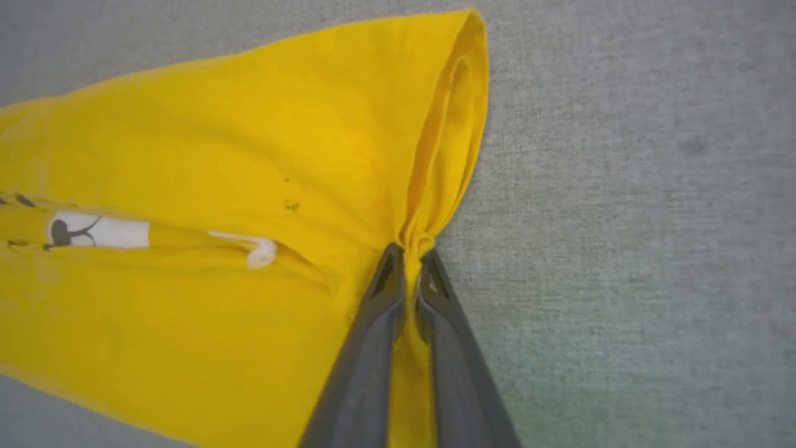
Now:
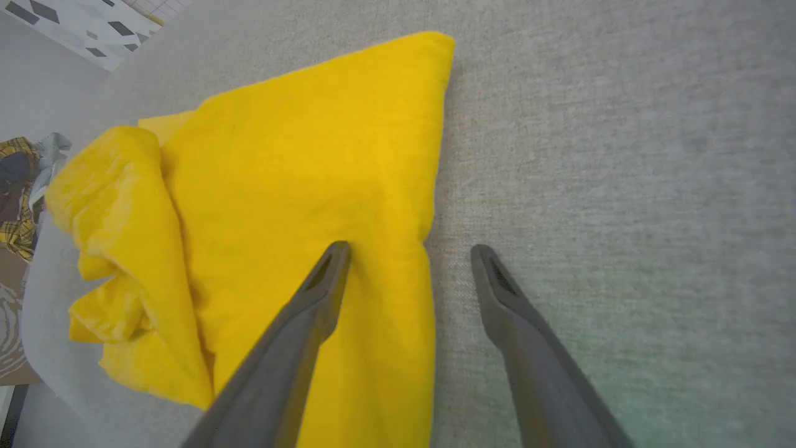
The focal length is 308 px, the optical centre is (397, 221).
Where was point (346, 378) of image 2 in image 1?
[194, 355]
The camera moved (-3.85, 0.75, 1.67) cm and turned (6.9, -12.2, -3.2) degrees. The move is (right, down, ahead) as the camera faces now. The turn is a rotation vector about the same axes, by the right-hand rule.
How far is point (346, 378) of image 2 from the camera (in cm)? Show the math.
Same point in image 1: (194, 355)
Lens distortion: small
Corrected for the turn = (194, 355) rotated by (-6.9, 12.2, 3.2) degrees = (262, 374)
Disparity in x = 262 - 346 = -84 px
Pixels from centre = 262 - 397 = -135 px
Depth = (focal length × move right - pixels from centre × move ahead) / disparity = (308 × (-3.85) - (-135) × 1.67) / (-84) = (-1185.8 - (-225.45)) / (-84) = -960.35 / (-84) = 11.4 cm
